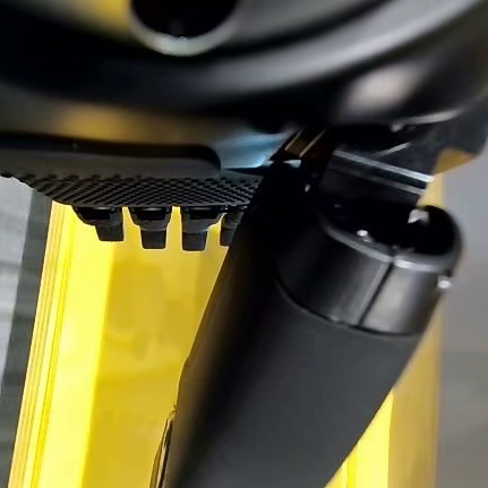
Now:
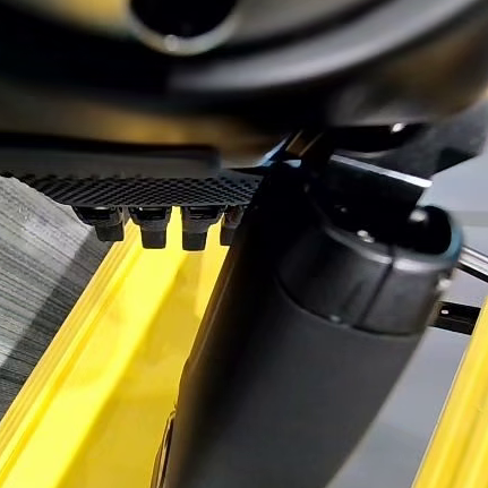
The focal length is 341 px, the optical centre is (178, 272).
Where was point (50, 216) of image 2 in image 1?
hidden
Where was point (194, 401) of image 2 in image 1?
on the gripper
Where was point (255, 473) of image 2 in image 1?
on the gripper
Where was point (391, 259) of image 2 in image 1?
on the gripper
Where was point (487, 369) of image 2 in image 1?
hidden
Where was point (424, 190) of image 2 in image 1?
on the gripper
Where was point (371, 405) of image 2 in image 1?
on the gripper
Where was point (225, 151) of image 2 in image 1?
on the gripper
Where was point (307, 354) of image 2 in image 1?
on the gripper
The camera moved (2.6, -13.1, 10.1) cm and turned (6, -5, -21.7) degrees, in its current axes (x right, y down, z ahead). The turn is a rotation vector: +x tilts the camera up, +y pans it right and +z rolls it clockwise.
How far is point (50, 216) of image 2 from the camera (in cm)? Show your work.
Match in image 1: hidden, so can't triangulate
Estimated depth ≈ 59.2 cm
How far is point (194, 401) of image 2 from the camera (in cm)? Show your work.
Match in image 1: it moves with the camera, so can't triangulate
Estimated depth ≈ 8.0 cm
